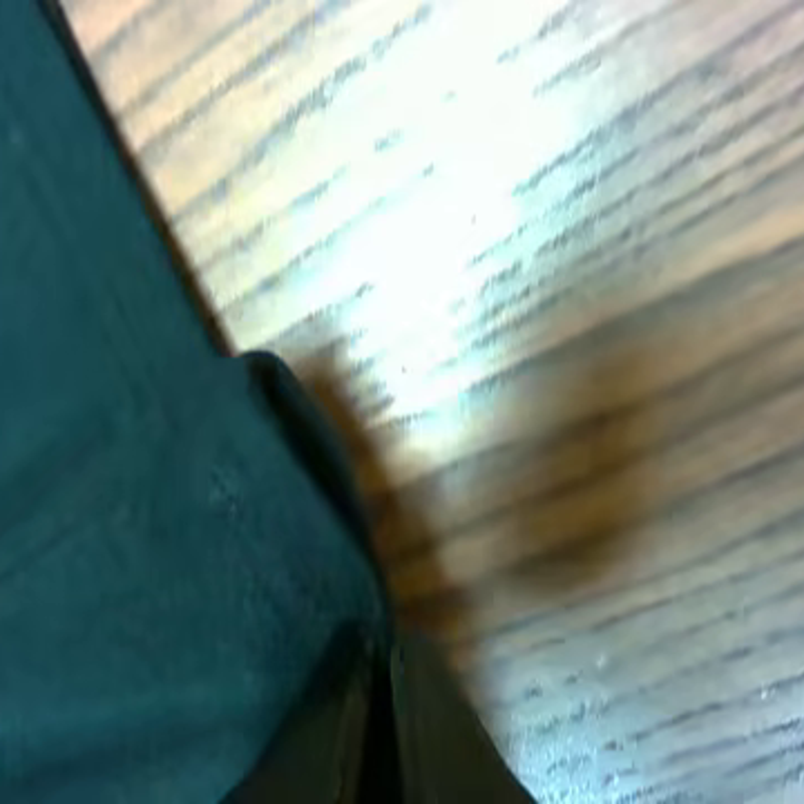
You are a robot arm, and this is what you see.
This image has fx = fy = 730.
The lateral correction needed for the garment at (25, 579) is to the left.
